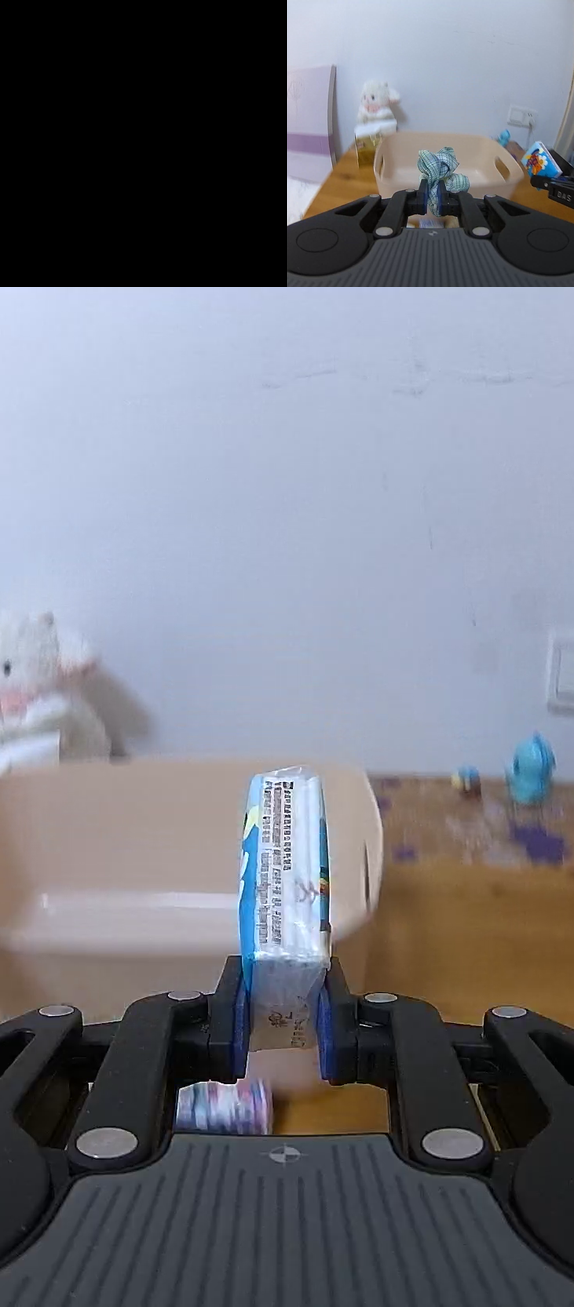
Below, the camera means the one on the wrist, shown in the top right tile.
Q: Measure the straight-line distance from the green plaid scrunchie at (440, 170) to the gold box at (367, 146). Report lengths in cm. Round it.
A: About 36 cm
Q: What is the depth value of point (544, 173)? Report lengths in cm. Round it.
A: About 20 cm
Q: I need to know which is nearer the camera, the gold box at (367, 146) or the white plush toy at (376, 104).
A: The gold box
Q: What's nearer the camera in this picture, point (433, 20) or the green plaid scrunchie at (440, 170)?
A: The green plaid scrunchie at (440, 170)
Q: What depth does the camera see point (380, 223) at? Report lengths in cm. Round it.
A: About 7 cm
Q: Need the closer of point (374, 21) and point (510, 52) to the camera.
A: Point (374, 21)
